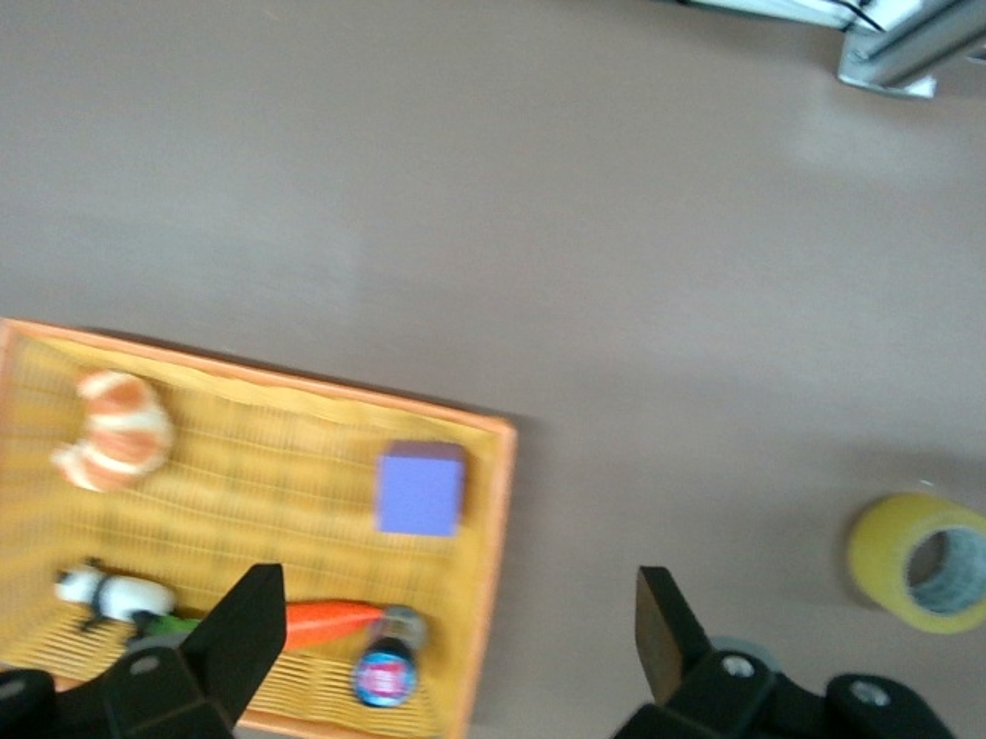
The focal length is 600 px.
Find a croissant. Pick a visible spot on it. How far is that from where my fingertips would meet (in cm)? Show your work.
Where the fingertips would meet: at (460, 601), depth ≈ 16.4 cm
Croissant: at (111, 430), depth ≈ 45.5 cm
Forward = object depth - fingertip depth = 45.5 - 16.4 = 29.1 cm
Right of the fingertips ≈ -28.7 cm
Down from the fingertips ≈ -2.1 cm
Distance = sqrt(forward^2 + right^2 + down^2) = sqrt(29.1^2 + (-28.7)^2 + (-2.1)^2) = 40.9 cm
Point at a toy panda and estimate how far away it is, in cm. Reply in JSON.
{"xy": [111, 595], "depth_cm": 48.8}
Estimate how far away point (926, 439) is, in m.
0.536
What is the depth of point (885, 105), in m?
0.509
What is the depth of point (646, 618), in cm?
13.9
